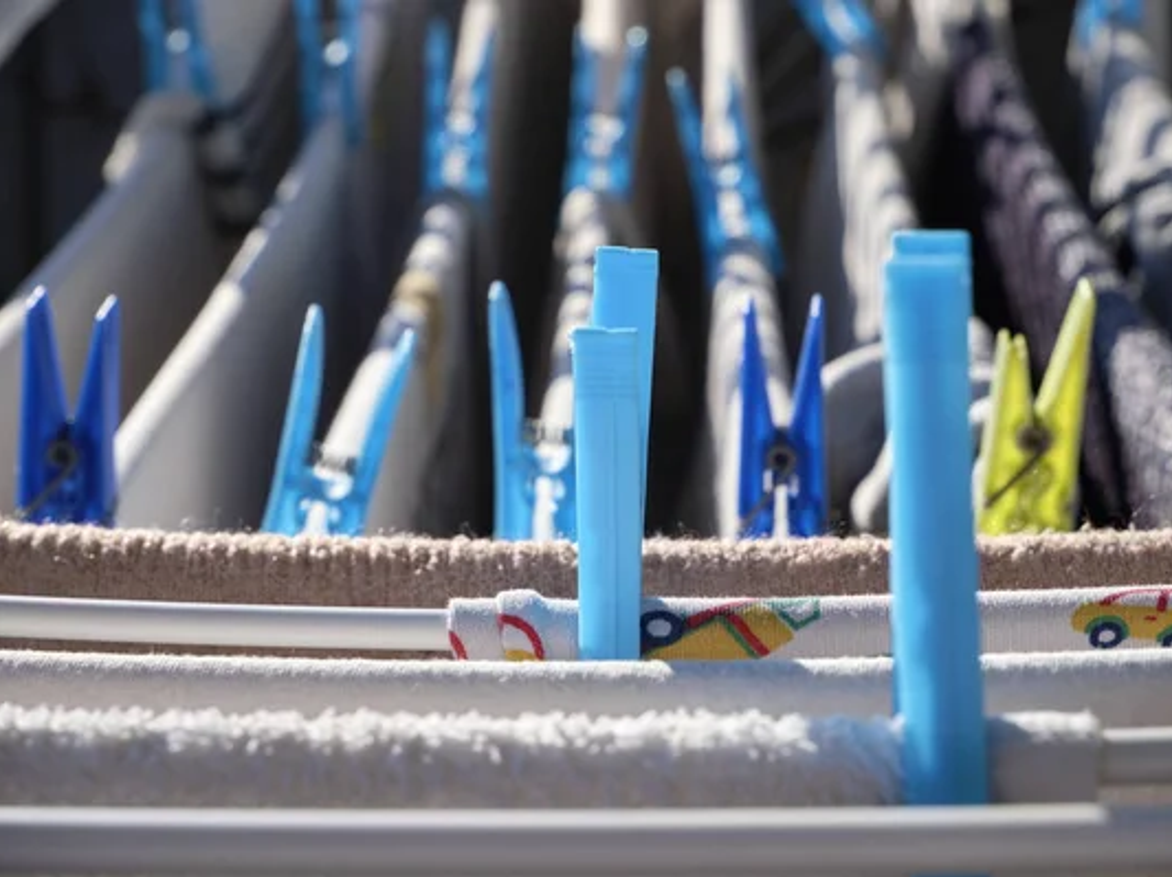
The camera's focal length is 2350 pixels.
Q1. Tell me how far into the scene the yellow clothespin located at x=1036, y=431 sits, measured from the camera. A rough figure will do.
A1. About 18 in

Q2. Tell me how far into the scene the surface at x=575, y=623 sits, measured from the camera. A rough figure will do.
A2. About 12 in

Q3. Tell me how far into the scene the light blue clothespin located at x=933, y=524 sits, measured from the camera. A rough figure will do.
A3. About 11 in

